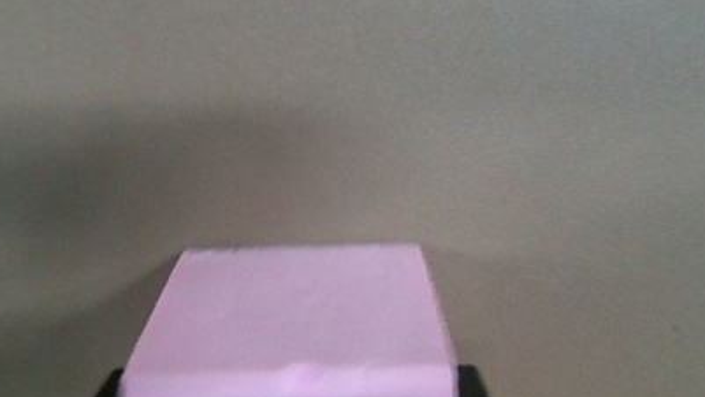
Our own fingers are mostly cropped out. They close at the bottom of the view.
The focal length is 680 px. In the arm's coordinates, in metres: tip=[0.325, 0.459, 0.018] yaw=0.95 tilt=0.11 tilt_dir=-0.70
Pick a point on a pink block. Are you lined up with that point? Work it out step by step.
Pink block: pixel (289, 392)
Going straight down, the gripper lands at: (297, 389)
Gap right in the image ≈ 0.002 m
Gap up in the image ≈ 0.023 m
Image right, in the arm's axes = (cos(yaw), sin(yaw)) = (cos(0.95), sin(0.95)) = (0.582, 0.813)
Image up, in the arm's axes = (-sin(yaw), cos(yaw)) = (-0.813, 0.582)
Move = gap right · image right + gap up · image up = 0.002 · (0.582, 0.813) + 0.023 · (-0.813, 0.582) = (-0.018, 0.015) m
New position = tip + move = (0.325, 0.459) + (-0.018, 0.015) = (0.307, 0.474) m
Length of the move = √((-0.018)² + 0.015²) = 0.023 m
Lined up (within 0.02 m)? 0.023 ≥ 0.02, so no
